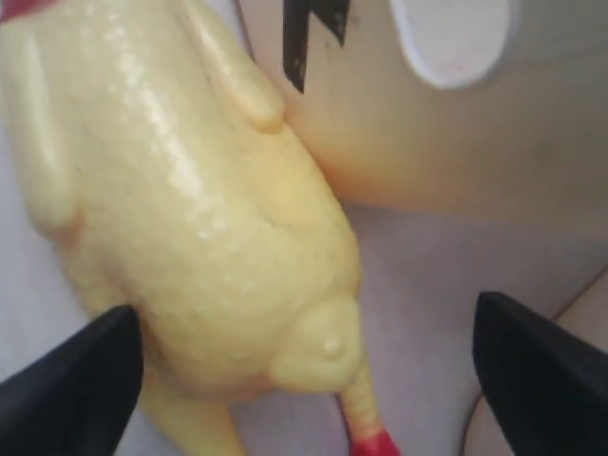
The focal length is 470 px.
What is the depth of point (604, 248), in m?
0.278
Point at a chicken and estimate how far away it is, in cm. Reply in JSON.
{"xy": [182, 203], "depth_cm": 10.4}
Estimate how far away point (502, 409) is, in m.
0.107
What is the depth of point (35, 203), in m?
0.106
